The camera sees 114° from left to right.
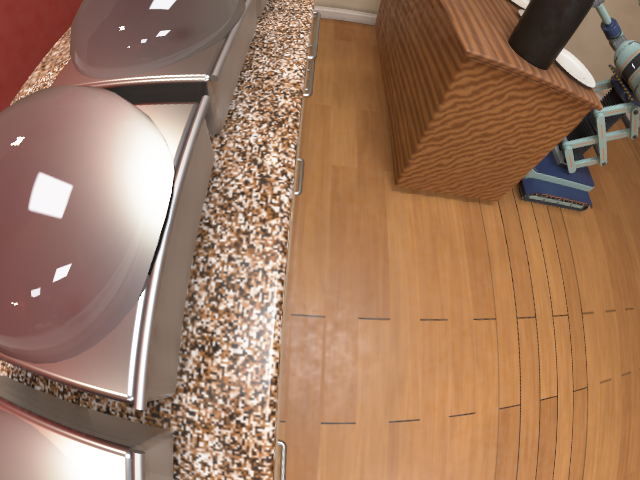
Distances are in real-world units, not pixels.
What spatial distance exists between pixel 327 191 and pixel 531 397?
1.472 m

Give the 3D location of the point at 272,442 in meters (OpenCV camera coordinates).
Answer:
(-0.055, 0.236, 0.323)

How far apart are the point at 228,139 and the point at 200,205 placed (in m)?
0.133

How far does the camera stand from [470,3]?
93.8 centimetres

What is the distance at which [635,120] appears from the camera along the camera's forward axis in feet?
3.344

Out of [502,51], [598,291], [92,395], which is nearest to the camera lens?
[92,395]

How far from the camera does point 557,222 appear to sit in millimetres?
1657

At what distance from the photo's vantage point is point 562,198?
1576 mm

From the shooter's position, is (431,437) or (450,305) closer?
(431,437)

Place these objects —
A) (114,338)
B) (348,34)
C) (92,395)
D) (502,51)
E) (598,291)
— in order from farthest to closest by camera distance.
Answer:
(348,34) > (598,291) > (502,51) > (92,395) > (114,338)

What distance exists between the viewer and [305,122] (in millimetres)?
1698

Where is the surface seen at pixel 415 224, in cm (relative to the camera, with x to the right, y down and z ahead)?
(46.5, -7.5, 152.2)

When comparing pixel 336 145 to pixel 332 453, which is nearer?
pixel 332 453

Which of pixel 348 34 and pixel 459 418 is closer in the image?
pixel 459 418

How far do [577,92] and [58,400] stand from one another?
153.6 cm

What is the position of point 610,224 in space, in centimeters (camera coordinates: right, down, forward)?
(220.0, -11.7, 174.0)

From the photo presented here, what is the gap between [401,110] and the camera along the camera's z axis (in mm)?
1450

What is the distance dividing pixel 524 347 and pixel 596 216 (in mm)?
1288

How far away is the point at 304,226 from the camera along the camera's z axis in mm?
1454

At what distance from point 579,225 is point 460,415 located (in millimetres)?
1509

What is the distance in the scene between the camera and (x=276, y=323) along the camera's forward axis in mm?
377

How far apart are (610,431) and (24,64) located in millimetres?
3446

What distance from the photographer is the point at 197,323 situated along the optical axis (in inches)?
14.33
